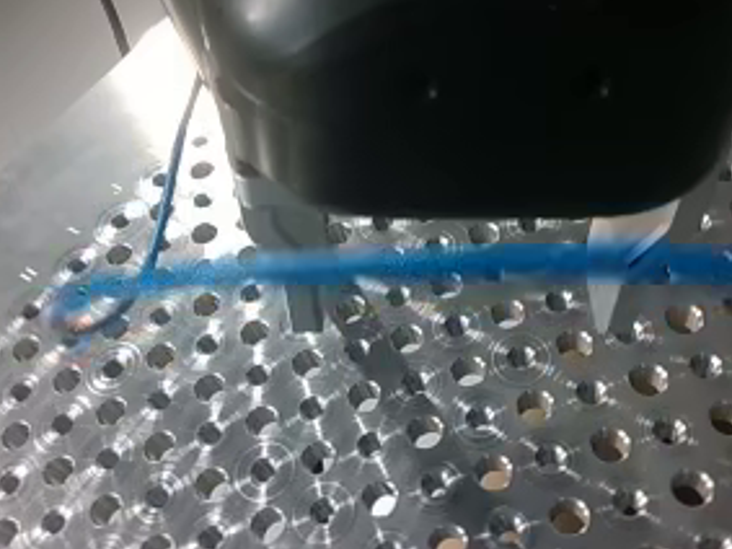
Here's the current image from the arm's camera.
Is the distance from the camera to pixel (11, 133) greater than the distance to pixel (583, 508)? Write 1 for yes and 0 for no. -> 1
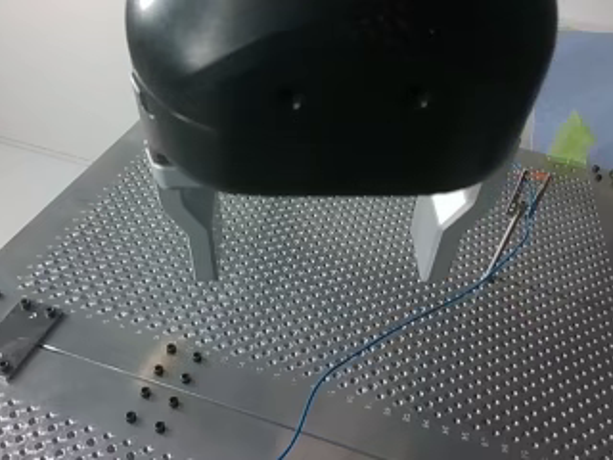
Is the distance from the camera to pixel (587, 265) greater than the distance to pixel (479, 407)? Write 1 for yes and 0 for no. -> 1
